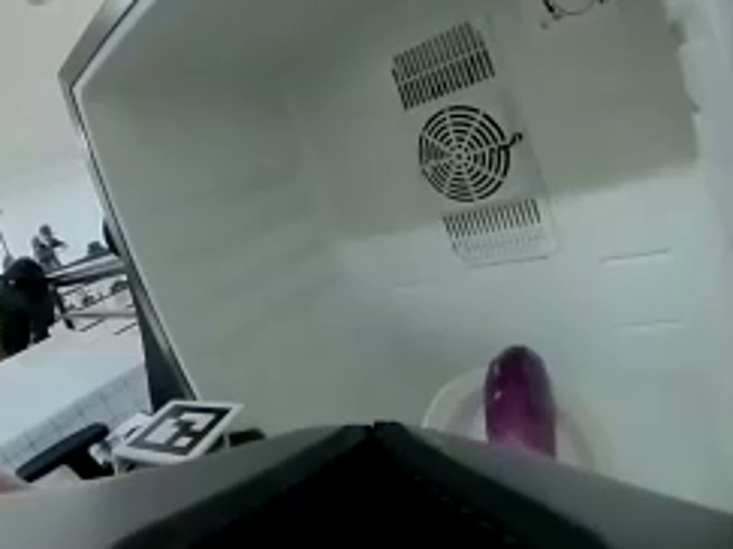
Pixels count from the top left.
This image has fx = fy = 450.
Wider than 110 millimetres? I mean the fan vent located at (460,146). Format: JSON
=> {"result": false}
